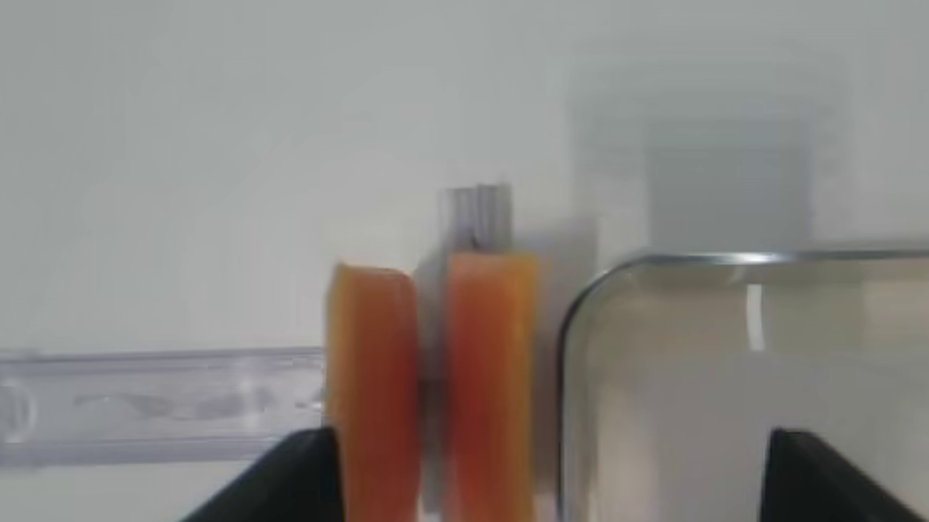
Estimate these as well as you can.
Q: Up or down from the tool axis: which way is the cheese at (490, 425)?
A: down
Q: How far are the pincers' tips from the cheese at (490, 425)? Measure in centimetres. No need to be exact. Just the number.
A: 8
